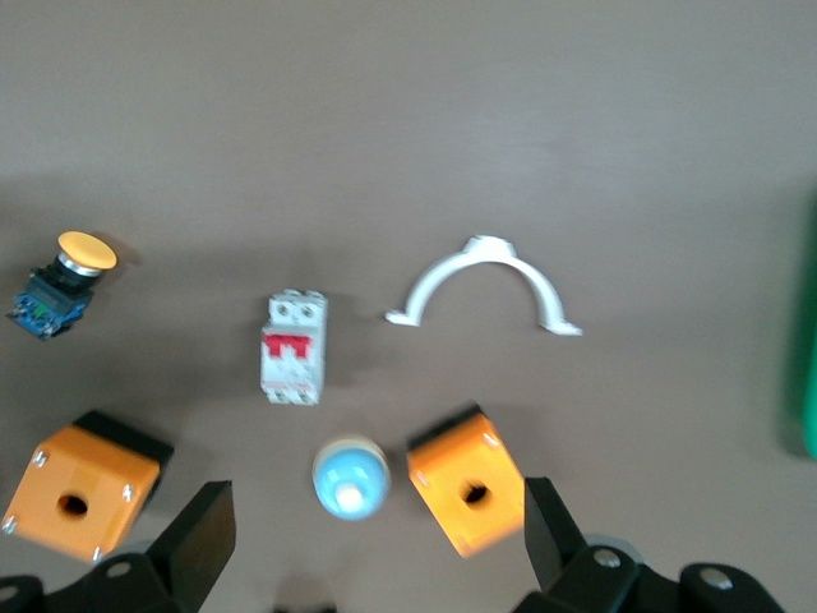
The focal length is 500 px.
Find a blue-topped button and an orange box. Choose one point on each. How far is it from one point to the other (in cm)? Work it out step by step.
Blue-topped button: at (352, 480), depth: about 39.1 cm
Orange box: at (466, 494), depth: about 37.8 cm
Difference across the image: about 8.9 cm
Depth difference = 39.1 - 37.8 = 1.3 cm
Straight-line distance = sqrt(difference across the image^2 + depth difference^2) = sqrt(8.9^2 + 1.3^2) = 9.0 cm
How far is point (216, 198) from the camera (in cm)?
38.0
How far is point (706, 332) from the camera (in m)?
0.43
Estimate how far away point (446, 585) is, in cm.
46.4
